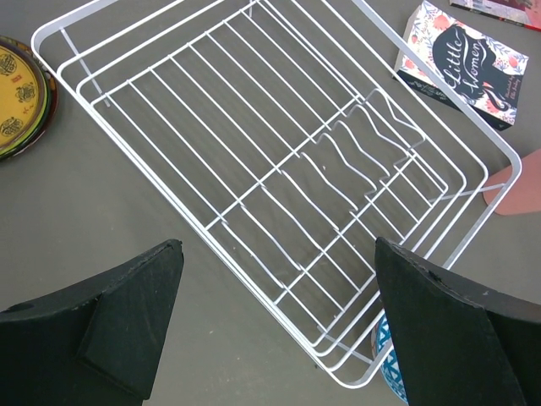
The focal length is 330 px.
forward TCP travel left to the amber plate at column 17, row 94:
23 cm
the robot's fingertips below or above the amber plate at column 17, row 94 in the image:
Below
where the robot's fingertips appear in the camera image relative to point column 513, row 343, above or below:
Above
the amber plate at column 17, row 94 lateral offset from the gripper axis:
Left by 28 cm
